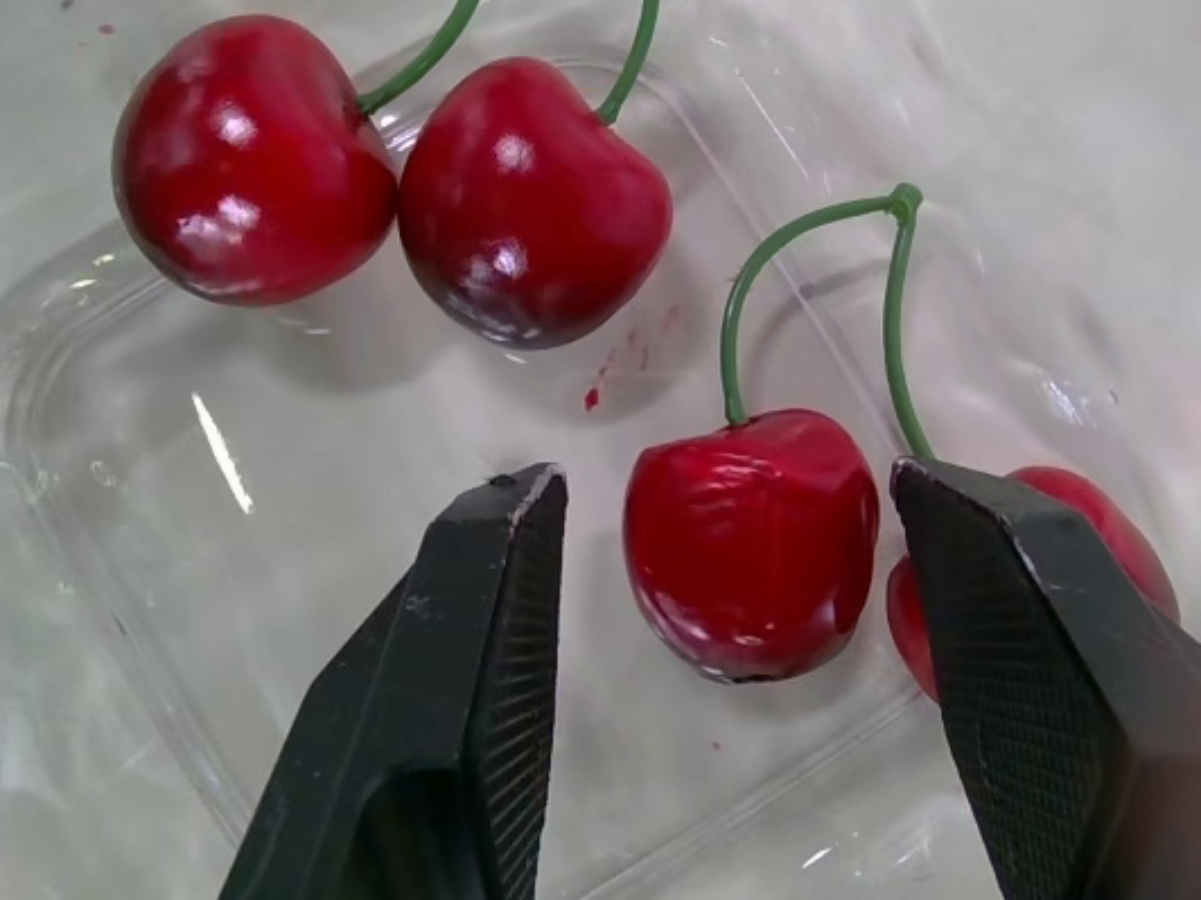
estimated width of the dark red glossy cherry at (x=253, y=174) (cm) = 2.9
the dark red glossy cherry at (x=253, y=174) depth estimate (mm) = 96
